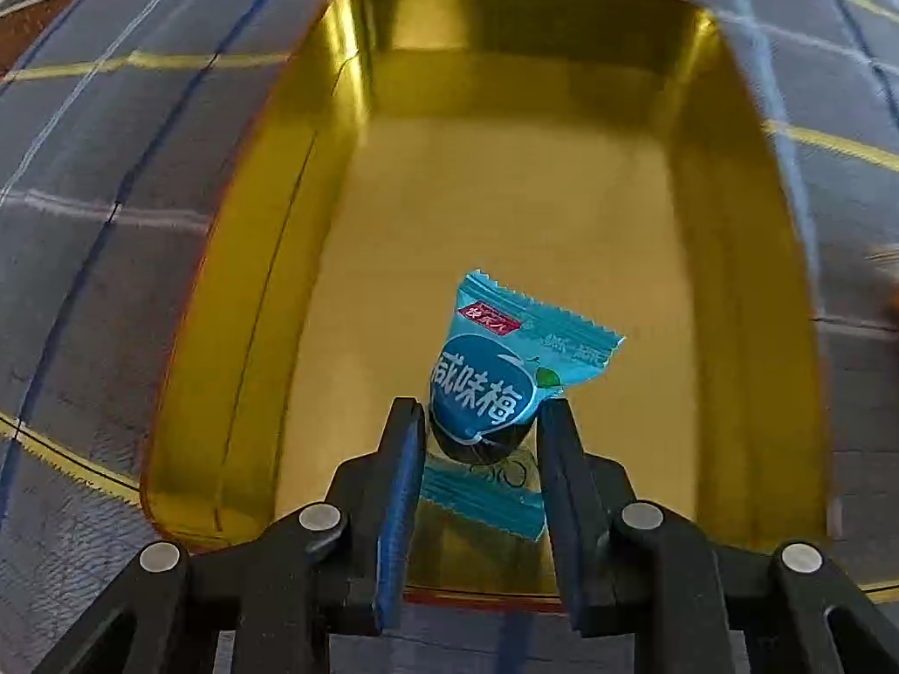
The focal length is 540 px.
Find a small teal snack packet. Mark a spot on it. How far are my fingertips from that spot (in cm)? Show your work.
Where the fingertips would meet: pixel (481, 417), depth ≈ 13.1 cm
Small teal snack packet: pixel (516, 352), depth ≈ 11.3 cm
Forward = object depth - fingertip depth = 11.3 - 13.1 = -1.8 cm
Right of the fingertips ≈ 0.7 cm
Down from the fingertips ≈ -1.9 cm
Total distance = sqrt(forward^2 + right^2 + down^2) = sqrt((-1.8)^2 + 0.7^2 + (-1.9)^2) = 2.7 cm
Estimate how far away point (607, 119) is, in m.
0.235
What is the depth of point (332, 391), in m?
0.171
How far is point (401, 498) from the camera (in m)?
0.085
